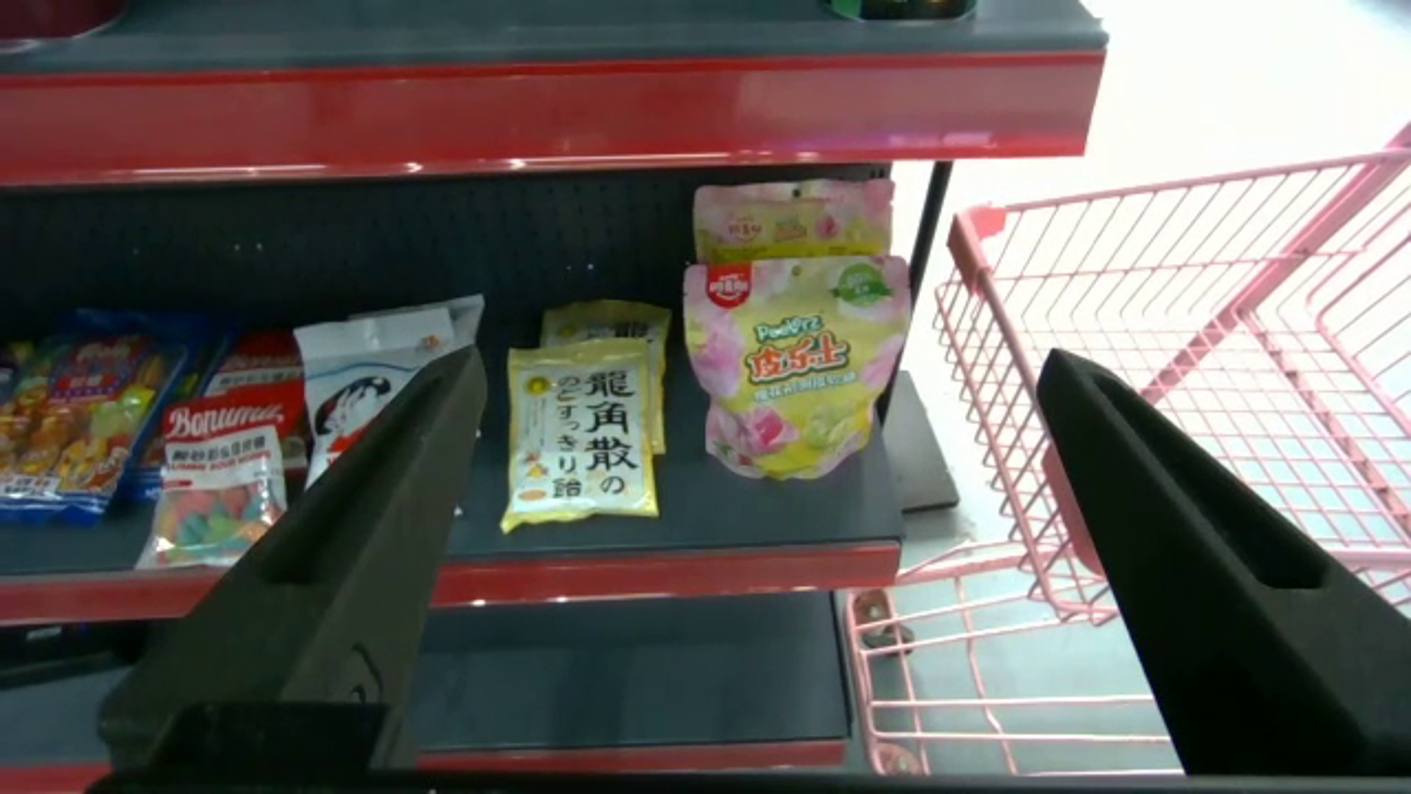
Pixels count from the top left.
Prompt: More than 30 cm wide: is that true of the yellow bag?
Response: No.

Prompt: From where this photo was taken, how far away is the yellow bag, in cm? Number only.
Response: 64.4

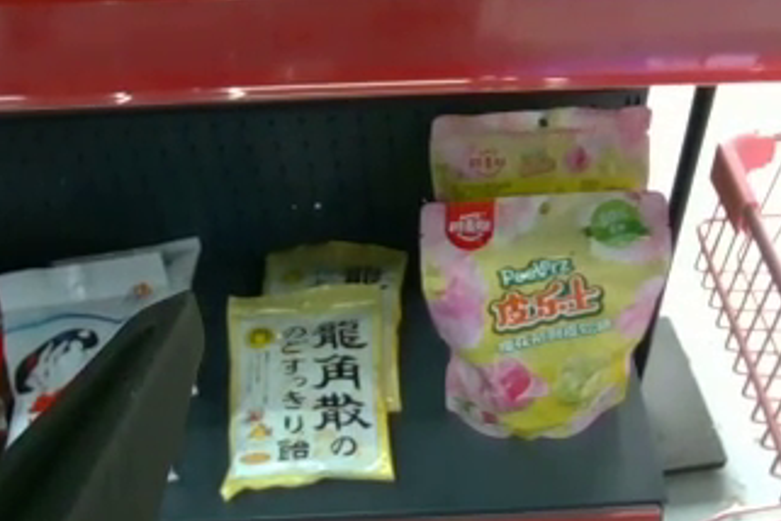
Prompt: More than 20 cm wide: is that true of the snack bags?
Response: No.

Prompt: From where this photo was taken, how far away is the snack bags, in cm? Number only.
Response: 64.5

